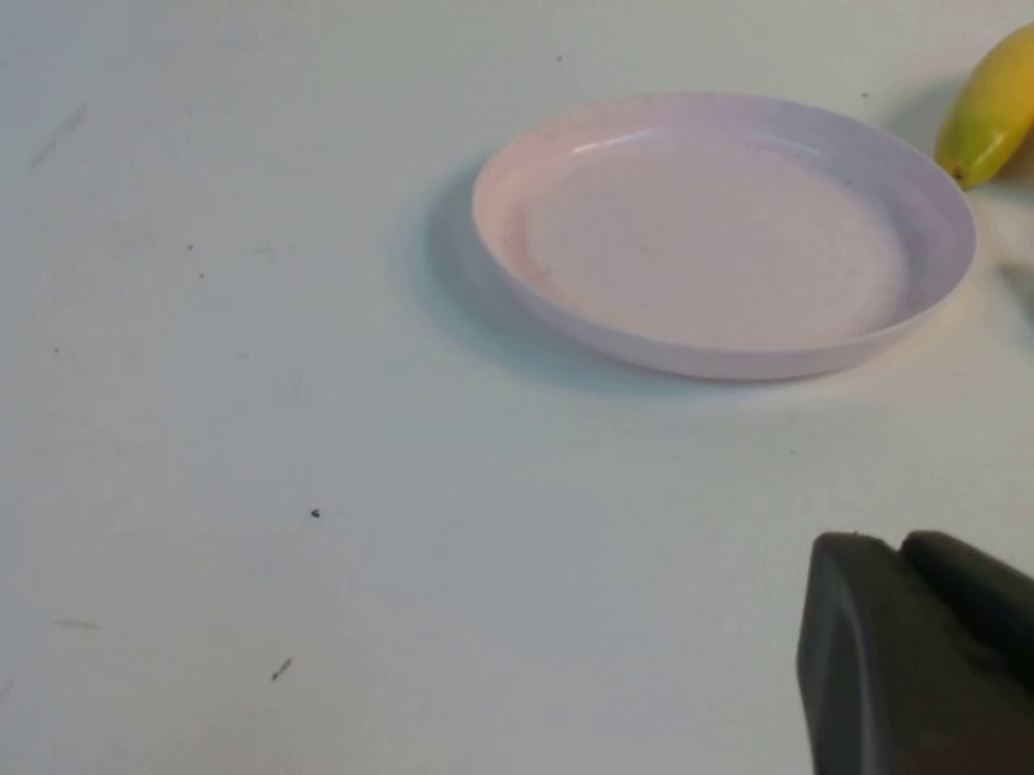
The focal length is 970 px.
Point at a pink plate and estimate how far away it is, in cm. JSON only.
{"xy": [698, 234], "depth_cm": 38.4}
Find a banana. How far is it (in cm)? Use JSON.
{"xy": [989, 120], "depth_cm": 39.3}
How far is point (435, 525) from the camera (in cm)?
28.0
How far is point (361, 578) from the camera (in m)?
0.267
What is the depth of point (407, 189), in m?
0.418
